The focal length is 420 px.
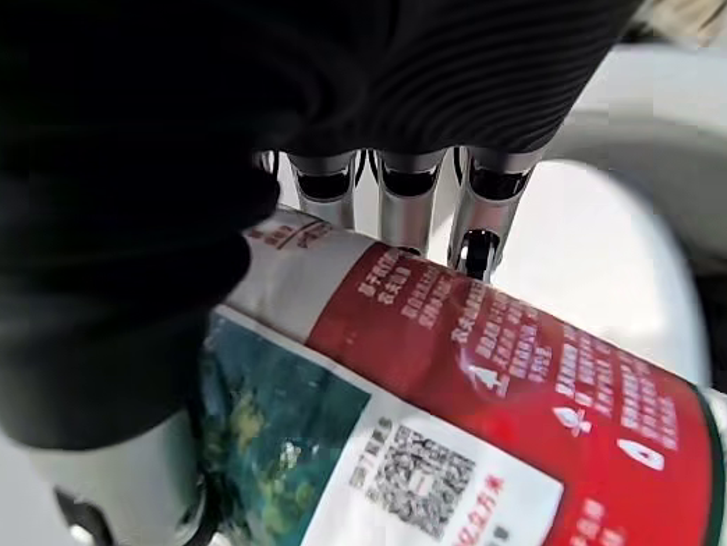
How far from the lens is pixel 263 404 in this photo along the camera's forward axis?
7.2cm

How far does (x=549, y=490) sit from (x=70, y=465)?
0.07 meters

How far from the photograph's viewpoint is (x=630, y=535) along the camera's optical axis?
0.190 ft

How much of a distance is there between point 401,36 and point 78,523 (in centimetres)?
8.8

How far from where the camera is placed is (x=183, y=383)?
0.209ft

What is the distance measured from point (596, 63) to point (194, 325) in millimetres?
72

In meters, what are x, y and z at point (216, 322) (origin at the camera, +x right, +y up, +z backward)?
(-0.028, -0.009, -0.079)

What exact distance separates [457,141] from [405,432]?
5.4cm

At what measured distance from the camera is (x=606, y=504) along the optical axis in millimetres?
60

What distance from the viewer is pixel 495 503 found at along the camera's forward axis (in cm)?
6.1

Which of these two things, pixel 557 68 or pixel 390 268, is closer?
pixel 557 68

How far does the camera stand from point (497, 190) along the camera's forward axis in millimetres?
121

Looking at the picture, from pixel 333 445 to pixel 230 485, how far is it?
0.81 inches

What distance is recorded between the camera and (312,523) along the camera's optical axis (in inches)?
2.55

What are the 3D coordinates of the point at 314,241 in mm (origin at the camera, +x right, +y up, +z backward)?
(-11, 7, -91)

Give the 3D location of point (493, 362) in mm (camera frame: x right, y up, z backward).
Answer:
(23, -16, -73)

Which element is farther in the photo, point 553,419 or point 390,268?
point 390,268

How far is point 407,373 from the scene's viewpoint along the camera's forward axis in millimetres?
72

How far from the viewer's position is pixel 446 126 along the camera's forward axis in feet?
0.25

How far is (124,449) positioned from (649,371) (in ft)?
0.30
